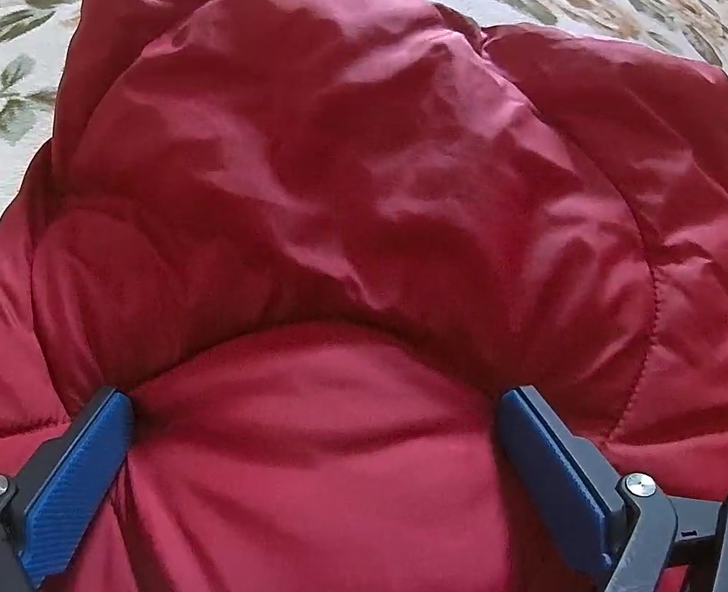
depth of the puffy red quilted jacket @ [382, 240]
Tell me briefly.
About 10.7 cm from the camera.
How far away does the point at [297, 10] sit from the point where this was shot? Tell me briefly.
About 10.6 cm from the camera.
Determine whether the point at [46, 22] is positioned farther from the camera than the point at [325, 85]. True or false?
true
Give me the depth of the point at [261, 516]. Tell me briefly.
8.8 cm.
the depth at the point at [589, 293]? Tell me briefly.
It's roughly 11.1 cm from the lens.
Tell me the distance from the viewpoint to the point at [411, 476]. Tell me briefly.
Somewhere near 9.6 cm.
